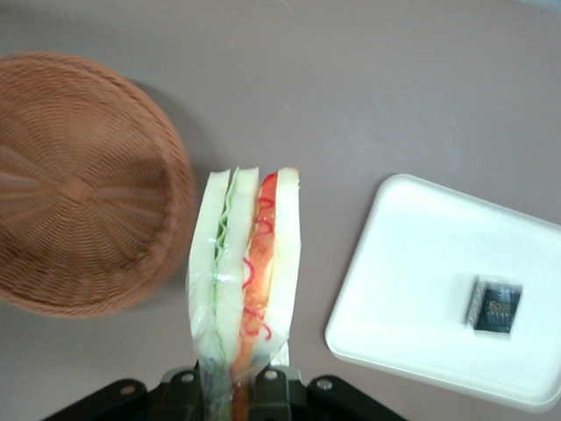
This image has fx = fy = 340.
- I want to know how far pixel (148, 237) is from the camera.
- It's 42.6 centimetres away.
- Pixel (422, 63) is less than 20 centimetres from camera, true?
- Nope
- How far would I have to move to get from pixel (539, 307) to the dark packet at (494, 304) in a straight line?
- Around 7.5 centimetres.
